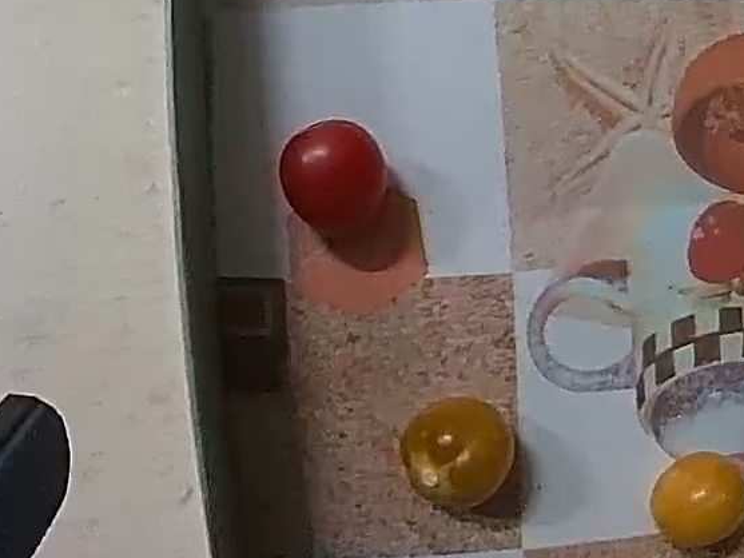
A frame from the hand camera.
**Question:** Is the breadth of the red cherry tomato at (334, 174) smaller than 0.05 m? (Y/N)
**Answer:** Y

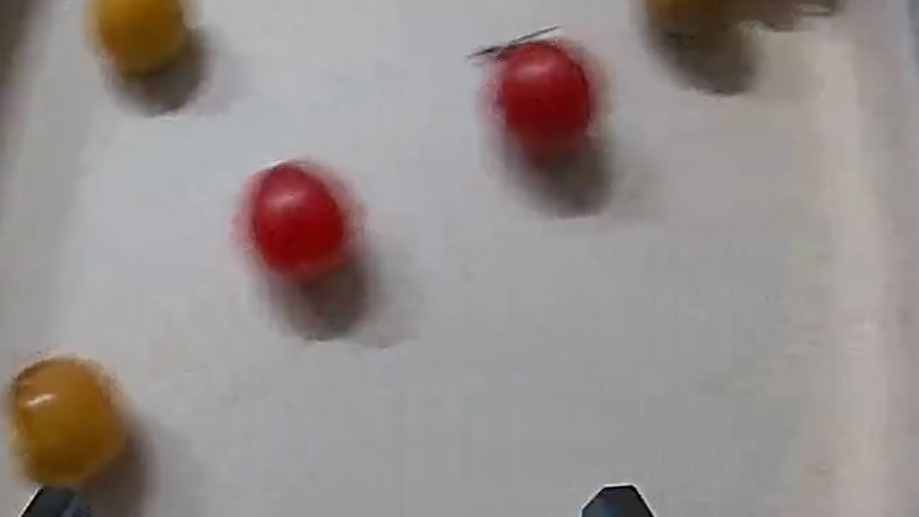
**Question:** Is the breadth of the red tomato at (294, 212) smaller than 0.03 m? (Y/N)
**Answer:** Y

